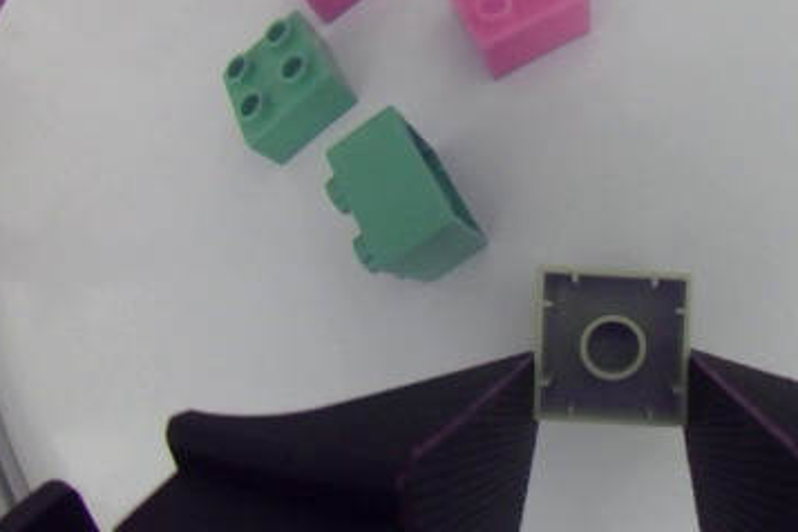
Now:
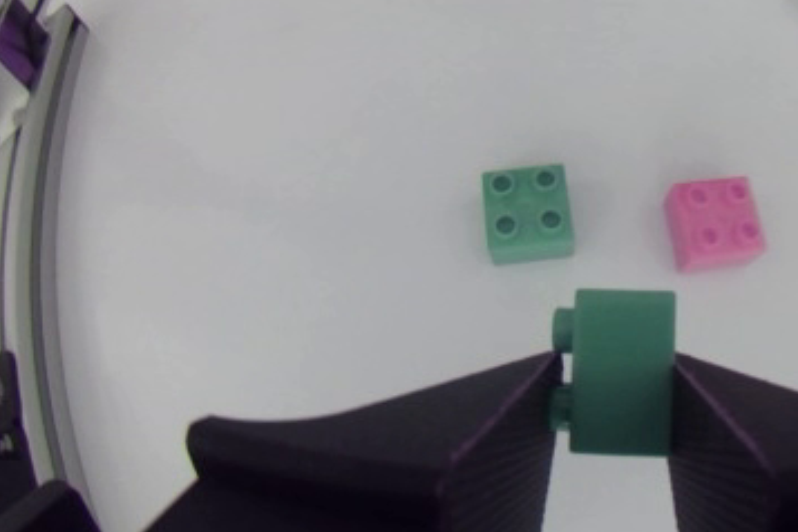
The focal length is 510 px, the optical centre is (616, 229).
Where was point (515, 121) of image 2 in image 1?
[272, 6]
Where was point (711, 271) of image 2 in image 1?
[541, 57]
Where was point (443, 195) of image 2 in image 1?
[217, 119]
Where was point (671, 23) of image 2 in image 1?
out of view
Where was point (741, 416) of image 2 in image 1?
on the gripper
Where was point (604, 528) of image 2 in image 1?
hidden
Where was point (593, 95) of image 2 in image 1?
out of view
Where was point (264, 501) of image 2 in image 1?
on the gripper
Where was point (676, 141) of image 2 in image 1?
out of view
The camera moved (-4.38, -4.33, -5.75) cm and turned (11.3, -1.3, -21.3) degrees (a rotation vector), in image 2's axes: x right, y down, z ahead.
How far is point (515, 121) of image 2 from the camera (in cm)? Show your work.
Match in image 1: (272, 6)
Lens distortion: too large to triangulate
Estimated depth ~ 21.6 cm
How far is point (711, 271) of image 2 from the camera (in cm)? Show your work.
Match in image 1: (541, 57)
Lens distortion: too large to triangulate
Estimated depth ~ 20.3 cm
